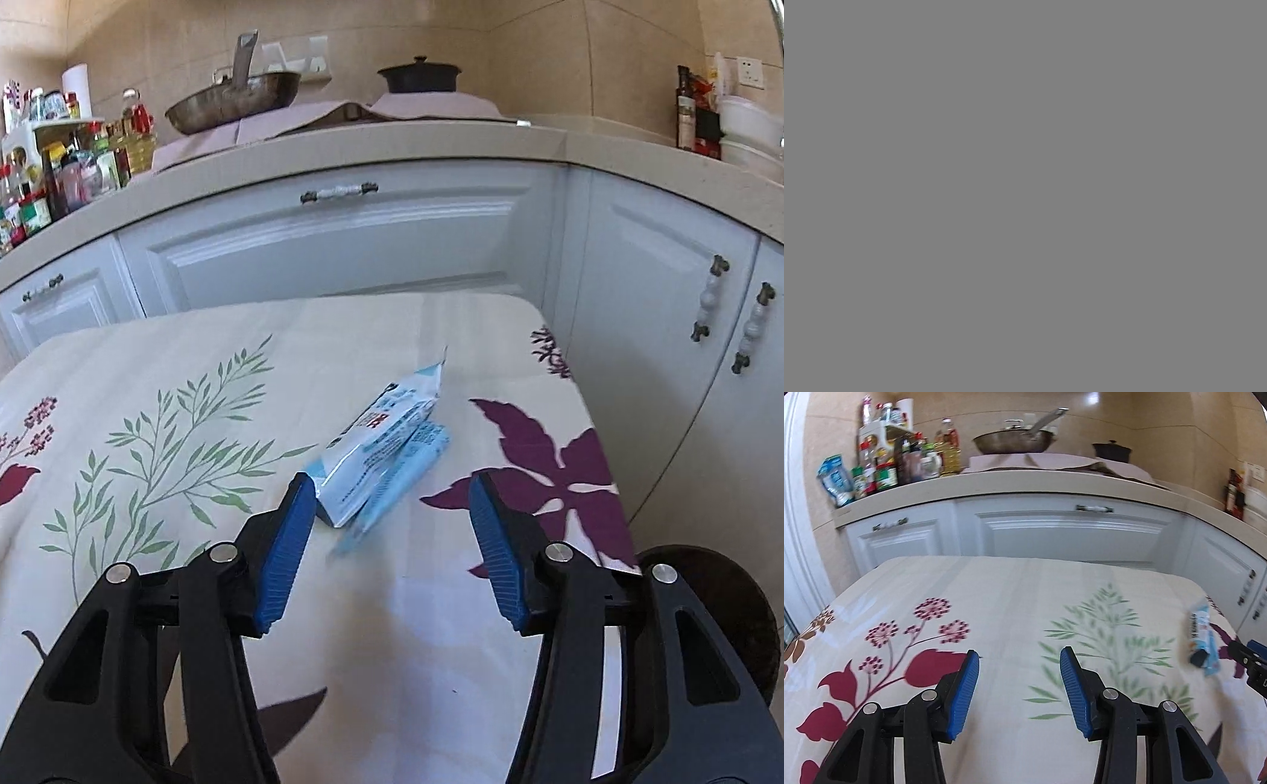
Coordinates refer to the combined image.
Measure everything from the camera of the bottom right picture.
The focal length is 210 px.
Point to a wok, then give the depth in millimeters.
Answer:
(1013,439), 592 millimeters

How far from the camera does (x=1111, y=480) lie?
0.510m

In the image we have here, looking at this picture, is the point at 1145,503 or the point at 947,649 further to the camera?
the point at 1145,503

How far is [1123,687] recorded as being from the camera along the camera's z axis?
17.3 cm

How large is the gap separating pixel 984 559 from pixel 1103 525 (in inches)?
15.65

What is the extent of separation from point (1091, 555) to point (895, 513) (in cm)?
61.5

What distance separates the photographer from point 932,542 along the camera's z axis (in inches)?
21.76

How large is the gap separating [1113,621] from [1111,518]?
45.3 cm

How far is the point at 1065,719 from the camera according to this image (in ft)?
0.490

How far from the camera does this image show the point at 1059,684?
0.594ft

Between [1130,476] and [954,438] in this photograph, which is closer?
[1130,476]

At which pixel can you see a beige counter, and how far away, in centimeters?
(1016, 480), 49.3 centimeters

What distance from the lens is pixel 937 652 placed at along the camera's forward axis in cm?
21.3

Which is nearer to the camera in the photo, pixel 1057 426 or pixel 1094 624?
pixel 1094 624

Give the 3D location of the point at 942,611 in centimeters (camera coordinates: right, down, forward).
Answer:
(-11.7, 3.3, 27.8)

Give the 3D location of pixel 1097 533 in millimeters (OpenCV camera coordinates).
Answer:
(225, -171, 614)

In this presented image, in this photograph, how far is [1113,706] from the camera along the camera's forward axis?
6.6 cm

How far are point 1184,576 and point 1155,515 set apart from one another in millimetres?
274

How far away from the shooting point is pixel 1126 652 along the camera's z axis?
212 millimetres
